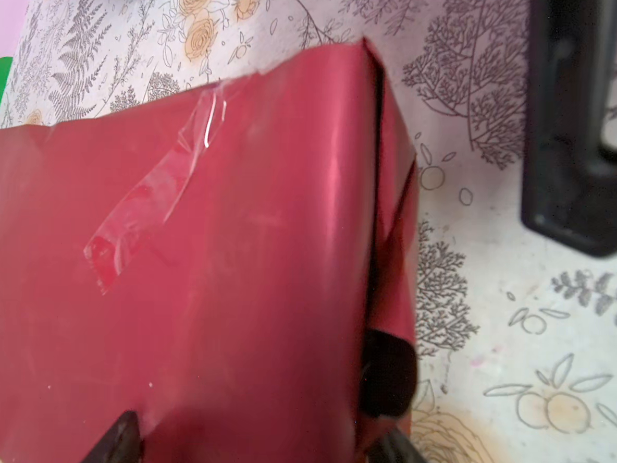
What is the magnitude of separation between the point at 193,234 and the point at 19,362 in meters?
0.101

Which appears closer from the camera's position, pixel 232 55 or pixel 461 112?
pixel 461 112

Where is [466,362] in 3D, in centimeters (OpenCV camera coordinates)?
(5.3, 4.2, 13.1)

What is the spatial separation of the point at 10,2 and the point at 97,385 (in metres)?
0.556

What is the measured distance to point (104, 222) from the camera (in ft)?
0.381

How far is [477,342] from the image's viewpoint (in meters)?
0.131

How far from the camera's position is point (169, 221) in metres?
0.103

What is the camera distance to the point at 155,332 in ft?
0.319

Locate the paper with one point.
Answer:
[204, 253]

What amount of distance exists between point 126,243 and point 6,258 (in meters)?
0.085

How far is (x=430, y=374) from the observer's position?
13.5cm

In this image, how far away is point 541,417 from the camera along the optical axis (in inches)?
4.74

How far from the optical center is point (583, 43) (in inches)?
2.47

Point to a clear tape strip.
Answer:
(160, 193)

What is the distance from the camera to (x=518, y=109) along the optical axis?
0.457ft

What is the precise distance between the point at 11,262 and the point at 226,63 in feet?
0.511

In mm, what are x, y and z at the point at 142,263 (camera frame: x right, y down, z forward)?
(-54, 10, 105)

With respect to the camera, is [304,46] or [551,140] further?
[304,46]

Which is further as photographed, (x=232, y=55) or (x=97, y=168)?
(x=232, y=55)
